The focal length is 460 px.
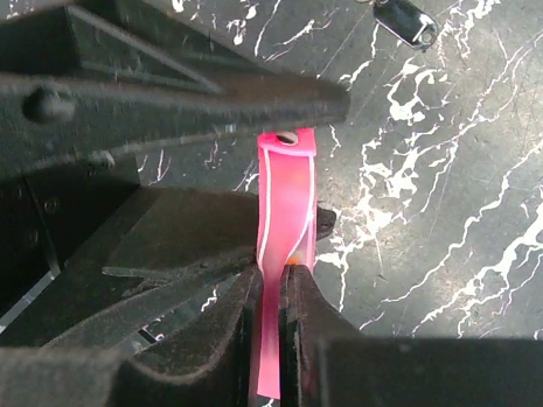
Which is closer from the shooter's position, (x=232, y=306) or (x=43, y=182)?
(x=232, y=306)

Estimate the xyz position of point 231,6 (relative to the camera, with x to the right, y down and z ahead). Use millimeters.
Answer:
(-29, -148, 352)

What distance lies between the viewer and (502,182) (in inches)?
12.43

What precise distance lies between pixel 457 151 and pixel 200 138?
0.254 m

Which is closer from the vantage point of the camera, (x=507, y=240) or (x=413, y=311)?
(x=507, y=240)

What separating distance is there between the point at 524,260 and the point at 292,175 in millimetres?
257

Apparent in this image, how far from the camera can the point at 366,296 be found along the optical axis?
0.372 meters

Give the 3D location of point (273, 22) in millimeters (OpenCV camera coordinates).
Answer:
(2, -134, 344)

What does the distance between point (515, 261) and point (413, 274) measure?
74 millimetres

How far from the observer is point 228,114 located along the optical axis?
0.385ft

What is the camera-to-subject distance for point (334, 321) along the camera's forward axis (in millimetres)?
91

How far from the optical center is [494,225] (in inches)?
12.77

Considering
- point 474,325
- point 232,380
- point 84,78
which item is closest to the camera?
point 232,380

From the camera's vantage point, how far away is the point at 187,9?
14.35 inches

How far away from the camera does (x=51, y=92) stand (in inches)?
3.83

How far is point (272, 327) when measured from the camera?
14.6 cm

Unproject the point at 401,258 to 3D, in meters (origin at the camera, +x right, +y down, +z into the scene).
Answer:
(0.102, 0.043, 0.354)

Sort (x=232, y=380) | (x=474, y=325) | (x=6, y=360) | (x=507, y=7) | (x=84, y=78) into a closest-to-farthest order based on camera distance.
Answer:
(x=6, y=360) < (x=232, y=380) < (x=84, y=78) < (x=507, y=7) < (x=474, y=325)

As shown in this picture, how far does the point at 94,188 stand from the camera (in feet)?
0.529

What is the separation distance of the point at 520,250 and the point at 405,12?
18.7cm

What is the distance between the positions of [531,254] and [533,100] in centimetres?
10.9

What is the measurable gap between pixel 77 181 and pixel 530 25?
28.7 centimetres
